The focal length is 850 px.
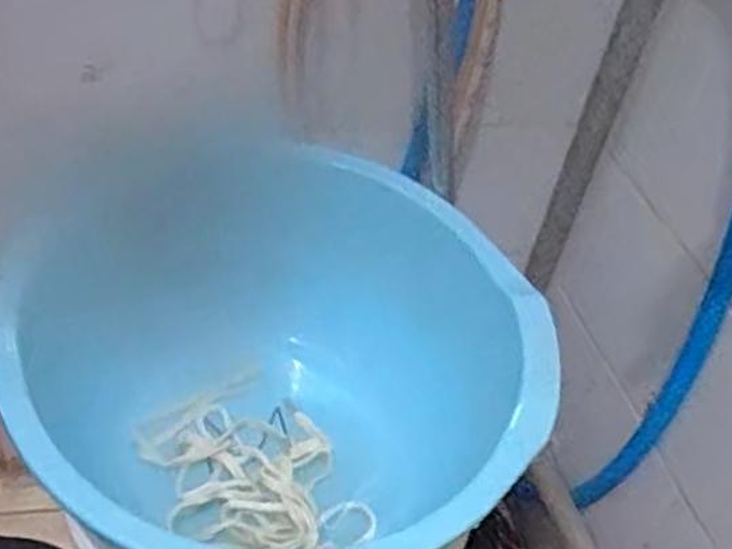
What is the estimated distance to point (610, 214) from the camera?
0.780m

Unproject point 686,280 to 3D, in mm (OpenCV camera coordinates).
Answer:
(258, 8, 734)

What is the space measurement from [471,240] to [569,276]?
0.237 m

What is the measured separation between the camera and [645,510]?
2.445 feet

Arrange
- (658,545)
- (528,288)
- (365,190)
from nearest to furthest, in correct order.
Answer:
(528,288) → (365,190) → (658,545)

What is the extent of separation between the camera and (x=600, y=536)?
789mm

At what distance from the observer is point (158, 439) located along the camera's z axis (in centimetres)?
63.5

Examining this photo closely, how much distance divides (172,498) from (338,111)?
34.8cm

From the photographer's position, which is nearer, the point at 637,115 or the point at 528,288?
the point at 528,288

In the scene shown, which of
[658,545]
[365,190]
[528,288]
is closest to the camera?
[528,288]

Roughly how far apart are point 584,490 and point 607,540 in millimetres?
49

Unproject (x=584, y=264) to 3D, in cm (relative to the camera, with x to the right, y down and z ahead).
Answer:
(19.5, -0.7, 80.6)

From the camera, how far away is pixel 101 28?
0.716 m

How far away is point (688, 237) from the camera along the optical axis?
0.725 metres

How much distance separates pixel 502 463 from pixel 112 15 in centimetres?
47.3

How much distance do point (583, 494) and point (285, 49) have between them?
48.1cm

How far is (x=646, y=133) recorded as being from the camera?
739mm

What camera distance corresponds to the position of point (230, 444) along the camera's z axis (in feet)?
2.092

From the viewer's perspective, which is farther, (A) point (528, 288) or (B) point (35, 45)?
(B) point (35, 45)

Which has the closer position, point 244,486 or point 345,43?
point 244,486

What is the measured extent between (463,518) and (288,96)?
1.267 ft

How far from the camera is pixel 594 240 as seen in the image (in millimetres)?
794

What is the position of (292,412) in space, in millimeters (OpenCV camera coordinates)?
(-59, 111, 677)
